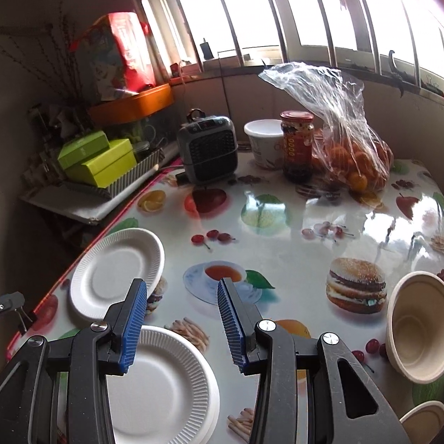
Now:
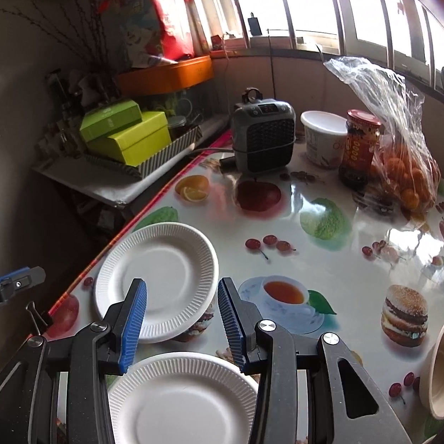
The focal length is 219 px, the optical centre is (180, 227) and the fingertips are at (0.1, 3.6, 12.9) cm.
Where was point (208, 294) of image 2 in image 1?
[154, 280]
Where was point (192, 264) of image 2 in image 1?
[145, 259]
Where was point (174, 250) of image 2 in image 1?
[132, 250]
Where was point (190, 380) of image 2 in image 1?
[142, 350]
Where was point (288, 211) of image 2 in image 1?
[232, 209]
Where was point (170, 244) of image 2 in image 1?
[130, 245]
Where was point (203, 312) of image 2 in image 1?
[151, 294]
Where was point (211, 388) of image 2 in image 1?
[159, 356]
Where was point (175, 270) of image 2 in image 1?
[132, 265]
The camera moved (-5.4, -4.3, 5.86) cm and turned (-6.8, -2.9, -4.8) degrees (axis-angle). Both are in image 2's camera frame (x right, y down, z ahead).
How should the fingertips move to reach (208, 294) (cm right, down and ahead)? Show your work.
Same point in image 1: (154, 280)
Lens distortion: small
Without the rotation = (154, 280) rotated by (6.8, 2.9, 4.8) degrees = (162, 251)
Disparity in x = 162 − 208 = -46 px
Pixels from centre = 162 − 180 = -18 px
Depth = (focal length × move right − pixels from centre × move ahead) / disparity = (219 × (-5.4) − (-18) × 5.86) / (-46) = (-1182.6 − (-105.48)) / (-46) = -1077.12 / (-46) = 23.4 cm
Right of the camera ≈ 3.1 cm
Down from the camera ≈ 7.6 cm
Offset = (right, down, depth) − fingertips = (3.1, 7.6, 23.4) − (0.1, 3.6, 12.9) = (3.0, 4.0, 10.5) cm
Is that point where the fingertips would close? no
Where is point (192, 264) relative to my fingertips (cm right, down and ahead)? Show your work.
Same point in image 1: (145, 259)
Lens distortion: small
Without the rotation = (145, 259) rotated by (6.8, 2.9, 4.8) degrees = (155, 230)
Disparity in x = 155 − 192 = -37 px
Pixels from centre = 155 − 180 = -25 px
Depth = (focal length × move right − pixels from centre × move ahead) / disparity = (219 × (-5.4) − (-25) × 5.86) / (-37) = (-1182.6 − (-146.5)) / (-37) = -1036.1 / (-37) = 28.0 cm
Right of the camera = (x − centre x) × depth / focal length = (192 − 180) × 28.0 / 219 = 1.5 cm
Down from the camera = (y − centre y) × depth / focal length = (264 − 227) × 28.0 / 219 = 4.7 cm
Offset = (right, down, depth) − fingertips = (1.5, 4.7, 28.0) − (0.1, 3.6, 12.9) = (1.4, 1.1, 15.1) cm
Is that point where the fingertips would close? no
